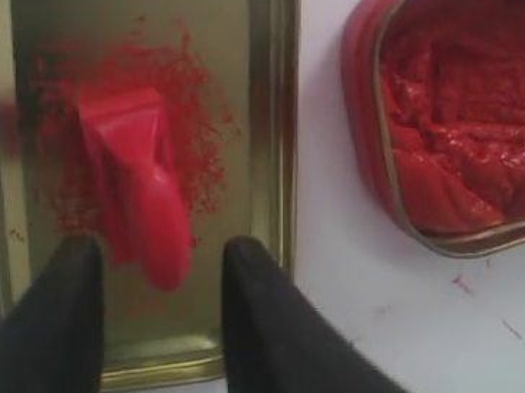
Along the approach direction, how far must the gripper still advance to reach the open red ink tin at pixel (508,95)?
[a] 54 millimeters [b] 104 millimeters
b

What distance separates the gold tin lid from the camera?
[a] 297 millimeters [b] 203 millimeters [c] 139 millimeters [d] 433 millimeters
b

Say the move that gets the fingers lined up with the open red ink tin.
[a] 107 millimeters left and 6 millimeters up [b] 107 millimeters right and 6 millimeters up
b

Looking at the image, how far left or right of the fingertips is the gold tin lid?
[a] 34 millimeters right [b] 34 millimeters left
a

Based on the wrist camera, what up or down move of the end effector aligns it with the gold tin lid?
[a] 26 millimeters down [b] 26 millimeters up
b

